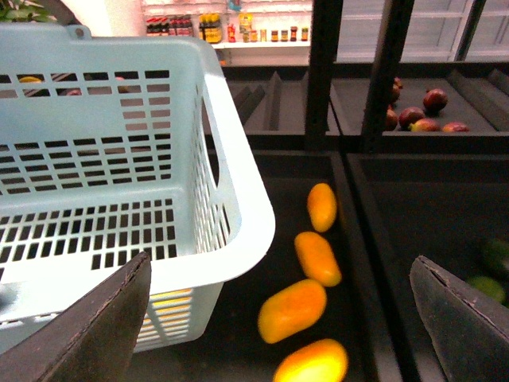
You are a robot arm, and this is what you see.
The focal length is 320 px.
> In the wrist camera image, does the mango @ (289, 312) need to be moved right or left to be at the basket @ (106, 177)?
left
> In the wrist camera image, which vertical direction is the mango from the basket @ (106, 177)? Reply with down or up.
down
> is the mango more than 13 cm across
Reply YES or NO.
NO
